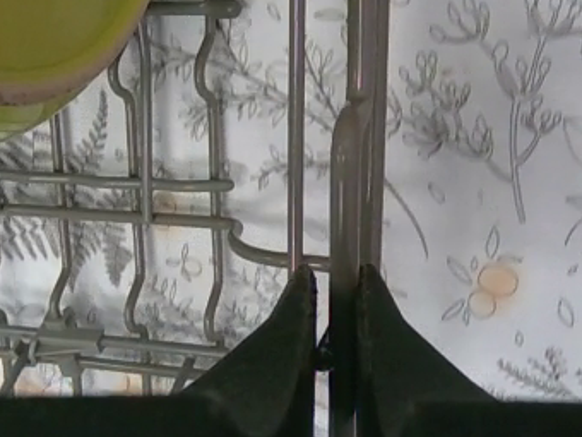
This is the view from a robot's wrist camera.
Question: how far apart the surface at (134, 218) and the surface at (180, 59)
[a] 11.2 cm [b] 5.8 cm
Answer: b

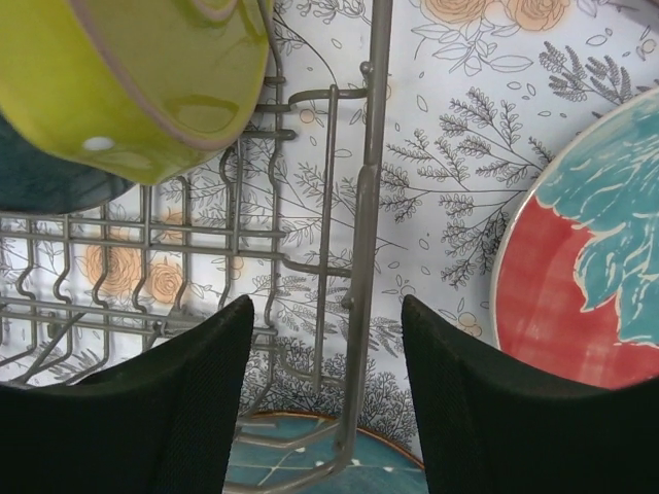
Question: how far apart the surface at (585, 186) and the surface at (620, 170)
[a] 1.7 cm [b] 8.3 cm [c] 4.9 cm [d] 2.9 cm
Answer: a

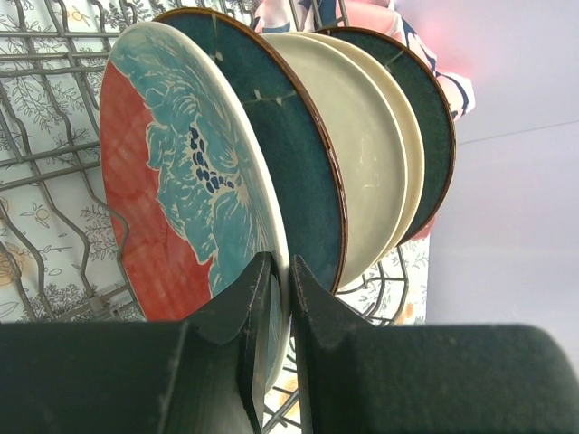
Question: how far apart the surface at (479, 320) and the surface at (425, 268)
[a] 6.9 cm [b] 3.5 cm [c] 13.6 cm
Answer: c

